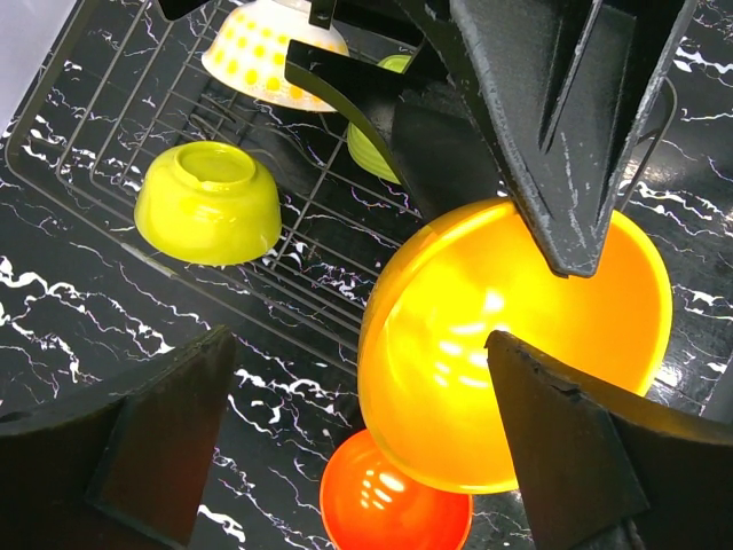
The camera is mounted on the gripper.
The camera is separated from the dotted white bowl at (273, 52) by 0.30m.
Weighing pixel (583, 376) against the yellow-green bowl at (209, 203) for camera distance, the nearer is pixel (583, 376).
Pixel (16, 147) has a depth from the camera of 0.46m.
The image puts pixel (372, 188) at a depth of 0.40m.
